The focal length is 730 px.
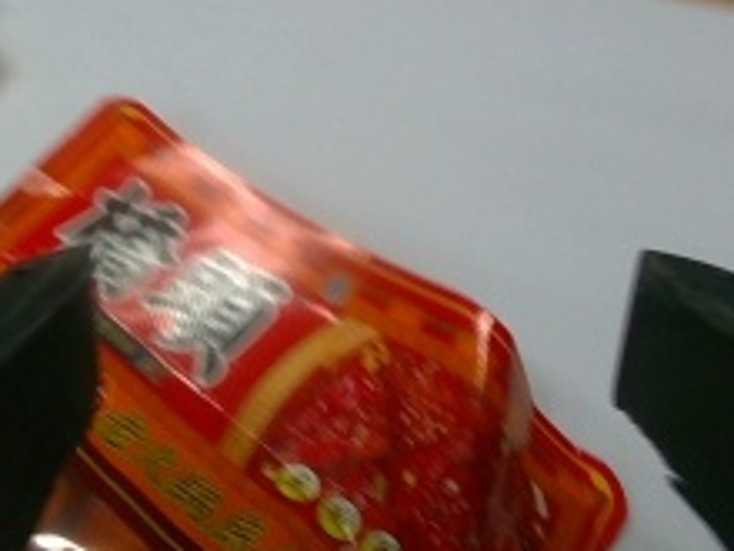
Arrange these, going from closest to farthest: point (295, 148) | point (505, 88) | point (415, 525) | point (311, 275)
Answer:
1. point (415, 525)
2. point (311, 275)
3. point (295, 148)
4. point (505, 88)

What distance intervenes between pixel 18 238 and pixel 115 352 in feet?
0.159

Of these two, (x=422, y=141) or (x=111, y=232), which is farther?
(x=422, y=141)

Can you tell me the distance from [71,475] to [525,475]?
0.101m

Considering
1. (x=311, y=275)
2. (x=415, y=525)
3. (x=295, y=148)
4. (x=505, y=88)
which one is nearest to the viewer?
(x=415, y=525)

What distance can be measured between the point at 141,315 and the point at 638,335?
122mm

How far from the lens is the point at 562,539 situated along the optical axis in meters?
0.160

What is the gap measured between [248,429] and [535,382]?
73mm

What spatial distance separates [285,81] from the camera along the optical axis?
0.264 meters

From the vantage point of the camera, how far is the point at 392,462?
6.11 inches

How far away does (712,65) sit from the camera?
28.4 cm

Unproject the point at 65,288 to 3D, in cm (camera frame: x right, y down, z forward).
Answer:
(-3.7, 0.2, 8.4)

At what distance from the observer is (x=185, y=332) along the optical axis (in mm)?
175

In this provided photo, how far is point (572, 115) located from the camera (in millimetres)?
260

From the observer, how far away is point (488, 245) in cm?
21.7

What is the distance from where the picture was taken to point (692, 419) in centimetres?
8.8

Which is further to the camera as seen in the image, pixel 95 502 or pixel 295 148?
pixel 295 148

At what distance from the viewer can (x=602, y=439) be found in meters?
0.178

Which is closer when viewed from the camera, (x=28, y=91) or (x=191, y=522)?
(x=191, y=522)

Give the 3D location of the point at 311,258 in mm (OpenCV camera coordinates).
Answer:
(-14, -4, 186)

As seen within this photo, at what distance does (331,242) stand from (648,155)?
0.121 metres

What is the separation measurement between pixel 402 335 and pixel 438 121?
10.9 centimetres

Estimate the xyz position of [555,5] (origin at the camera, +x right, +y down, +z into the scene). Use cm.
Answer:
(7.8, -11.3, 31.0)
